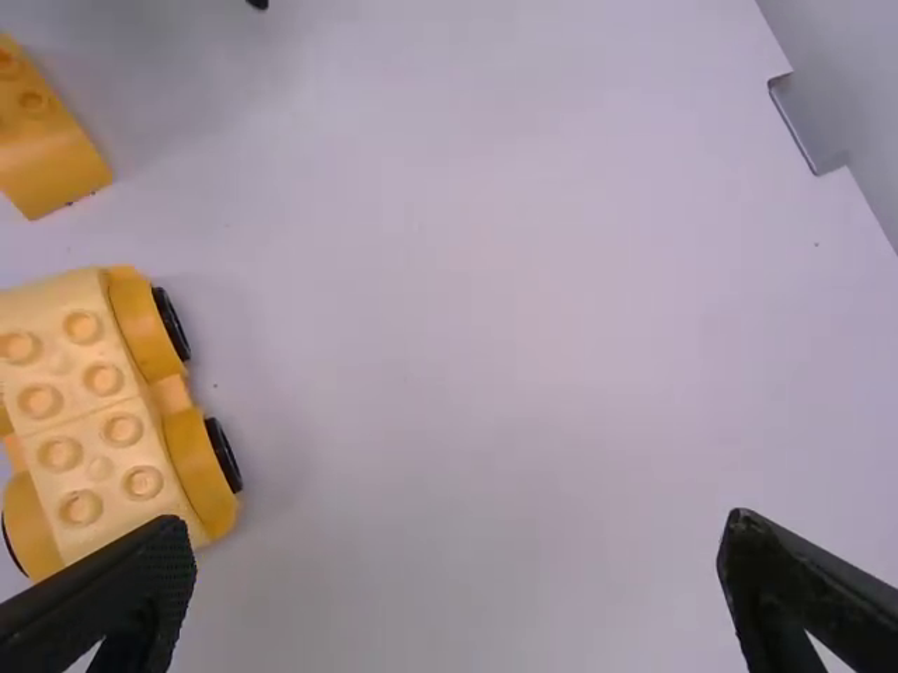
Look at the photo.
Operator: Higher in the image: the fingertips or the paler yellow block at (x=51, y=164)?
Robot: the paler yellow block at (x=51, y=164)
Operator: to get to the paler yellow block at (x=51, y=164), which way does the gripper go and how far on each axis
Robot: left 13.7 cm; up 4.7 cm; forward 12.2 cm
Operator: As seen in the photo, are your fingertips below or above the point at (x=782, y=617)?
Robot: above
